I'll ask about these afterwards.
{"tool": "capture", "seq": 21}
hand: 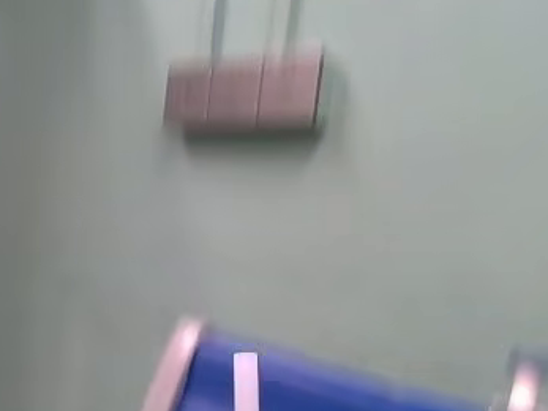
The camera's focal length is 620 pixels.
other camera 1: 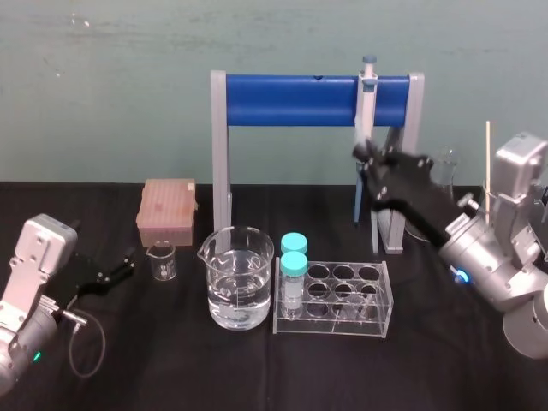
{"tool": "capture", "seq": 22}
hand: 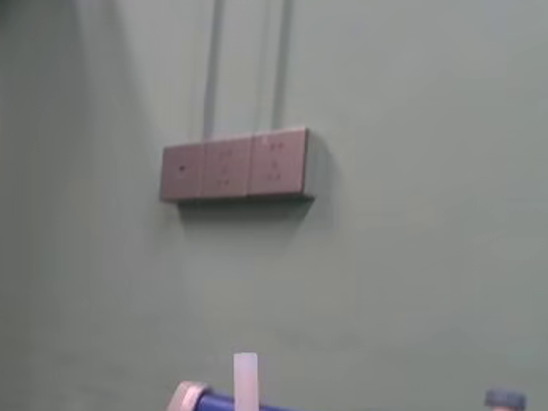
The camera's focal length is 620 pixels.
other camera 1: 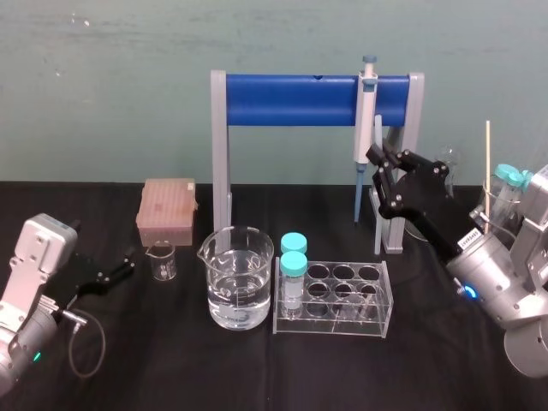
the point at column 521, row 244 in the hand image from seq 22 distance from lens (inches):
27.2
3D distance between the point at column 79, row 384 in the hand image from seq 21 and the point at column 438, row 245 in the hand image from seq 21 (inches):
26.1
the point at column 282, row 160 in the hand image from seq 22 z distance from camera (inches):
33.5
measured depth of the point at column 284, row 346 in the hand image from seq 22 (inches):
32.7
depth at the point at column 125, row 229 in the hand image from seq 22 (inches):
41.3
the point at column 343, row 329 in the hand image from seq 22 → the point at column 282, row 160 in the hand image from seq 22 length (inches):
9.4
